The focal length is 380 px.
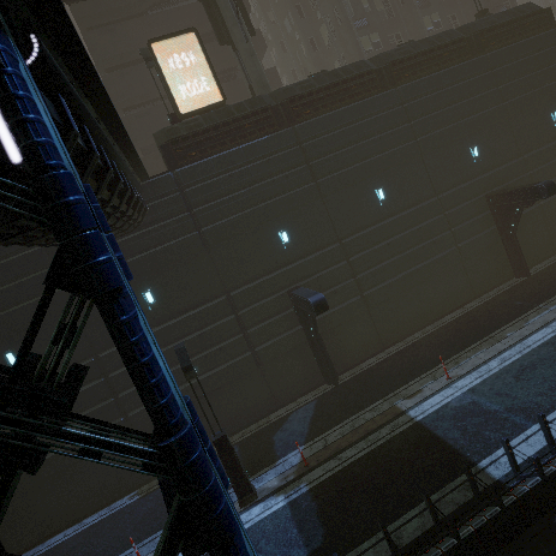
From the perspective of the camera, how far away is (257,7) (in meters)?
37.2

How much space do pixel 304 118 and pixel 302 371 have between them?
12.3m

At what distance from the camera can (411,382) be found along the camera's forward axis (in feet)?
52.4

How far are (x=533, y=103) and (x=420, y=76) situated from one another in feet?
23.0

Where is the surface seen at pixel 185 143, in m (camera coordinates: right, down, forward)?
(-4.19, -6.14, 17.03)

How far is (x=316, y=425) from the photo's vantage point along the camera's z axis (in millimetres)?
16000

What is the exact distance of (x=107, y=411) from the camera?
658 inches

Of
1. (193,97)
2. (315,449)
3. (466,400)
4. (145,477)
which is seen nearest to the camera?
(466,400)

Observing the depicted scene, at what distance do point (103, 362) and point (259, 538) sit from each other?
9161mm

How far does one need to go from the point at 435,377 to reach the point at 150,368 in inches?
551

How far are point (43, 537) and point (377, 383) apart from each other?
15.0m

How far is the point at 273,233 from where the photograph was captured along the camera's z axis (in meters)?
18.0

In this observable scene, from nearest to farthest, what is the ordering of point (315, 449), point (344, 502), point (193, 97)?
point (344, 502), point (315, 449), point (193, 97)

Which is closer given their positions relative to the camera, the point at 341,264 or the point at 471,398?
the point at 471,398

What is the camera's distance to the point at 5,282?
612 inches

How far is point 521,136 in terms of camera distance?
20877 mm

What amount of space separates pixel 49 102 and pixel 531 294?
2067 centimetres

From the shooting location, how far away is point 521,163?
2074cm

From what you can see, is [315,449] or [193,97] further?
[193,97]

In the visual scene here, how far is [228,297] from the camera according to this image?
1796 centimetres

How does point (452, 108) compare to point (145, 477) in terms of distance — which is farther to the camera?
point (452, 108)

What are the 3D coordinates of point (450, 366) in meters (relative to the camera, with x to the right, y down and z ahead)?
(7.01, 3.54, 15.80)

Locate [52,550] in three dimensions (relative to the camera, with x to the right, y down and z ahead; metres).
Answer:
(-8.62, 10.33, 15.81)
